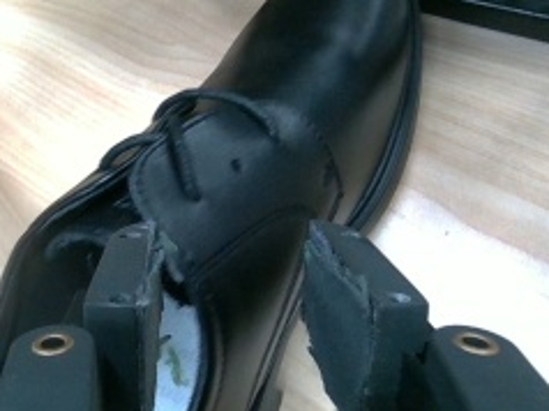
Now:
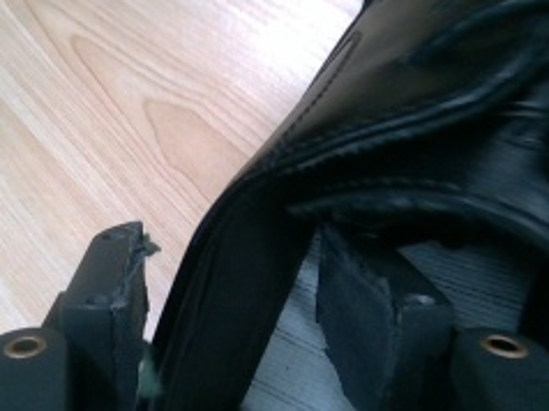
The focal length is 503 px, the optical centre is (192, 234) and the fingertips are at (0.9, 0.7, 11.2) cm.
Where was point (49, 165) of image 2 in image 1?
out of view
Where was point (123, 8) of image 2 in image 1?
[31, 149]
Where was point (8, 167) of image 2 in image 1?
out of view
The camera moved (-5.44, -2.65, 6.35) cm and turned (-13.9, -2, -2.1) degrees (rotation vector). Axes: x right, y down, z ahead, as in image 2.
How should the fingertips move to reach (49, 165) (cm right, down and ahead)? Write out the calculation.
Match in image 1: out of view, so can't triangulate
Depth by eye ≈ 23.1 cm
Right of the camera = (x - centre x) * depth / focal length = (49 - 192) * 23.1 / 503 = -6.6 cm
Down from the camera = (y - centre y) * depth / focal length = (165 - 234) * 23.1 / 503 = -3.2 cm
From the fingertips = (right, down, depth) - fingertips = (-6.6, -3.2, 23.1) - (0.9, 0.7, 11.2) = (-7.5, -3.9, 11.9) cm
Between the fingers? no
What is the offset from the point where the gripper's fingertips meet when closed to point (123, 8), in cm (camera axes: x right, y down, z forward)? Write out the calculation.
Match in image 1: (31, 149)
Lens distortion: small
With the camera's turn undone = (31, 149) rotated by (13.9, 2, 2.1) degrees = (45, 11)
Parallax in x = 45 - 123 = -78 px
Pixels from centre = 45 - 192 = -147 px
Depth = (focal length * move right - pixels from centre * move ahead) / parallax = (503 * (-5.44) - (-147) * 6.35) / (-78) = (-2736.32 - (-933.45)) / (-78) = -1802.87 / (-78) = 23.1 cm
Right of the camera = (x - centre x) * depth / focal length = (123 - 192) * 23.1 / 503 = -3.2 cm
Down from the camera = (y - centre y) * depth / focal length = (8 - 234) * 23.1 / 503 = -10.4 cm
From the fingertips = (right, down, depth) - fingertips = (-3.2, -10.4, 23.1) - (0.9, 0.7, 11.2) = (-4.1, -11.1, 11.9) cm
Between the fingers? no
